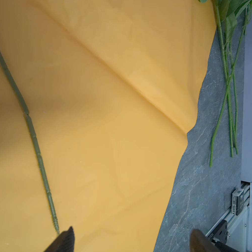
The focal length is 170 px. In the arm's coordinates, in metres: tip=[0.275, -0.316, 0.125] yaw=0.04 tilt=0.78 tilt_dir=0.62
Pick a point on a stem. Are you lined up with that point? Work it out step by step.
Stem: pixel (39, 153)
Going straight down, the gripper lands at: (59, 191)
Error right in the image ≈ -0.018 m
Error up in the image ≈ 0.039 m
Image right, in the arm's axes = (cos(yaw), sin(yaw)) = (cos(0.04), sin(0.04)) = (0.999, 0.040)
Image up, in the arm's axes = (-sin(yaw), cos(yaw)) = (-0.040, 0.999)
Move = error right · image right + error up · image up = -0.018 · (0.999, 0.040) + 0.039 · (-0.040, 0.999) = (-0.020, 0.038) m
Goal = tip + move = (0.275, -0.316) + (-0.020, 0.038) = (0.255, -0.278) m
Length of the move = √((-0.020)² + 0.038²) = 0.043 m
Lined up (within 0.02 m)? 0.043 ≥ 0.02, so no
